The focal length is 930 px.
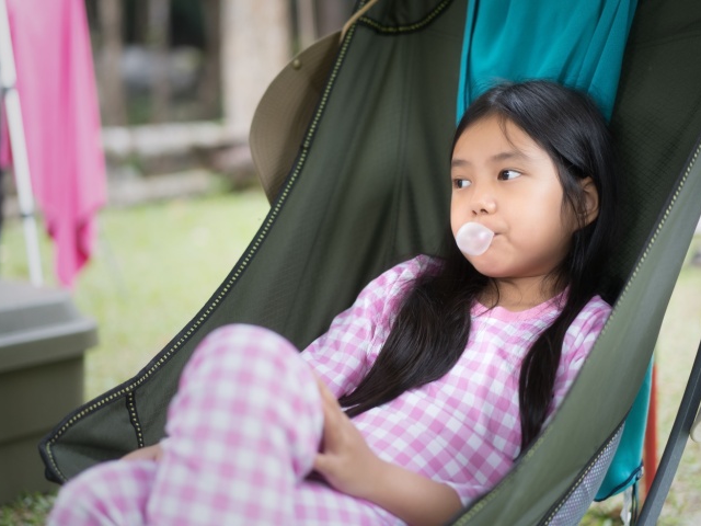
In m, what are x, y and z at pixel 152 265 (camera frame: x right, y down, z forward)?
(-1.03, 0.01, 4.86)

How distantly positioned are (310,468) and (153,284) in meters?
3.37

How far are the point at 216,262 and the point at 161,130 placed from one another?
9.60 ft

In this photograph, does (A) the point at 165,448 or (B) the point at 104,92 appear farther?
(B) the point at 104,92

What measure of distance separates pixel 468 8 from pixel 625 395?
90 centimetres

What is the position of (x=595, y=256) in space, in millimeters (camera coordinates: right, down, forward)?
(428, -11, 1610)

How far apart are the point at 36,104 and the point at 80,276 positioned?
5.04 feet

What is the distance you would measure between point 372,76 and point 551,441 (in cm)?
99

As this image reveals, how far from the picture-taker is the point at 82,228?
3482 millimetres

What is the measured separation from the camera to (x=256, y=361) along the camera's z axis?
3.63 ft

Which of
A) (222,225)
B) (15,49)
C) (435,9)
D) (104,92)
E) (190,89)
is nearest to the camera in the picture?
(435,9)

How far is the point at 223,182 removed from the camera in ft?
23.5

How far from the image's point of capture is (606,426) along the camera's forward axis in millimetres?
1420

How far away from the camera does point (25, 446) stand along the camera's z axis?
2250 mm

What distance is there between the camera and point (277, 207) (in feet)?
5.90

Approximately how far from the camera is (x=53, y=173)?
3.39m

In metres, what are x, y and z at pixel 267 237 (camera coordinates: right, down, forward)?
(-0.16, -0.05, 1.77)

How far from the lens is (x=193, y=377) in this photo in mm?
1127

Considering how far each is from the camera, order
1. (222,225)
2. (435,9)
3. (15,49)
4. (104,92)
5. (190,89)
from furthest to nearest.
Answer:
1. (190,89)
2. (104,92)
3. (222,225)
4. (15,49)
5. (435,9)

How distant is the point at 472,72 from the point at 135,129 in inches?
236

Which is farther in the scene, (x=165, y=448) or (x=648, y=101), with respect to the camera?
(x=648, y=101)

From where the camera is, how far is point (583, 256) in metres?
1.59

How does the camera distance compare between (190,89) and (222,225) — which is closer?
(222,225)
